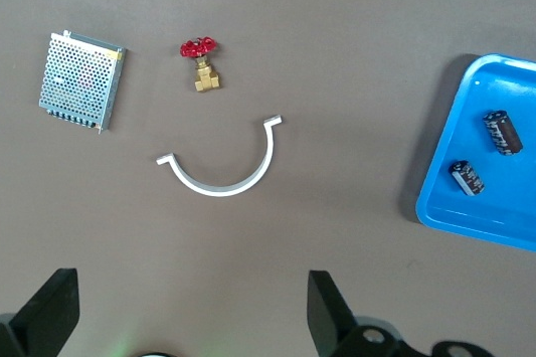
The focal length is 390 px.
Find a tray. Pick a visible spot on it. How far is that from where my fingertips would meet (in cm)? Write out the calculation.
Where the fingertips would meet: at (193, 291), depth ≈ 16.4 cm
Tray: at (457, 200), depth ≈ 60.3 cm
Ahead = object depth - fingertip depth = 60.3 - 16.4 = 43.9 cm
Right of the fingertips ≈ 38.4 cm
Down from the fingertips ≈ 2.6 cm
Distance = sqrt(ahead^2 + right^2 + down^2) = sqrt(43.9^2 + 38.4^2 + 2.6^2) = 58.4 cm
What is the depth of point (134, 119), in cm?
60.9
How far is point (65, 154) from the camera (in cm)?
62.8
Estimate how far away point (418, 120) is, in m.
0.581
